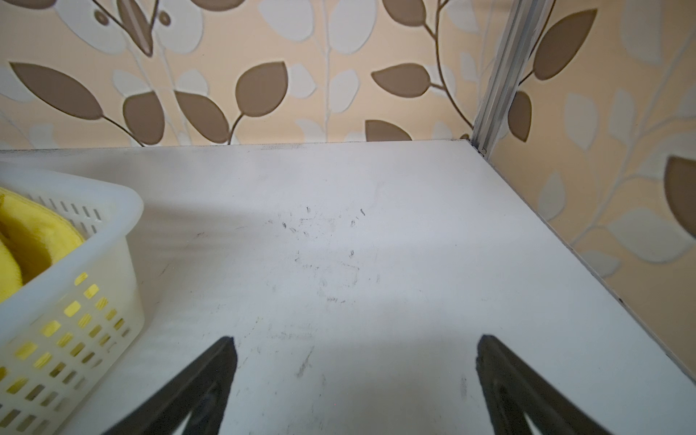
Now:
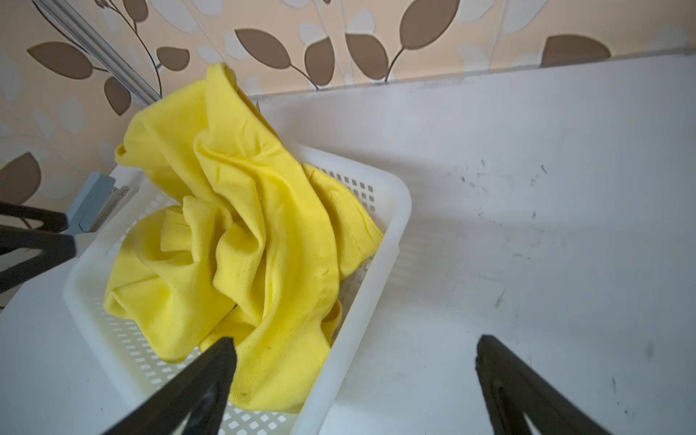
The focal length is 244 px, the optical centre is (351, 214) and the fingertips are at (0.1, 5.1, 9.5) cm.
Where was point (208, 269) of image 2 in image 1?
out of view
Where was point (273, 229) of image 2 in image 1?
out of view
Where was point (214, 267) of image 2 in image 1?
out of view
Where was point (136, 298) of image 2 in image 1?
out of view
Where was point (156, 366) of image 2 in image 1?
out of view
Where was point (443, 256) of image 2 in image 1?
[241, 316]
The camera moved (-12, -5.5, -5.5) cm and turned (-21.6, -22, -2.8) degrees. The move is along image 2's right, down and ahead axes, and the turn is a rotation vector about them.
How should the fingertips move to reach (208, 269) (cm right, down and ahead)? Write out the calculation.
In image 1: out of view, so can't triangulate
Estimated depth ≈ 25.0 cm
Right of the camera ≈ -14.7 cm
Down from the camera ≈ 5.3 cm
From the fingertips = (right, down, depth) − fingertips = (-14.7, 5.3, 25.0) − (0.1, 5.1, 9.5) = (-14.8, 0.2, 15.5) cm
Would the fingertips close on that exact spot? no
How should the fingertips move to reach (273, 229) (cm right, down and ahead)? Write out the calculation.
In image 1: out of view, so can't triangulate
Estimated depth ≈ 27.1 cm
Right of the camera = (x − centre x) × depth / focal length = (273 − 351) × 27.1 / 244 = -8.7 cm
Down from the camera = (y − centre y) × depth / focal length = (229 − 214) × 27.1 / 244 = 1.7 cm
From the fingertips = (right, down, depth) − fingertips = (-8.7, 1.7, 27.1) − (0.1, 5.1, 9.5) = (-8.8, -3.4, 17.6) cm
Would the fingertips close on that exact spot? no
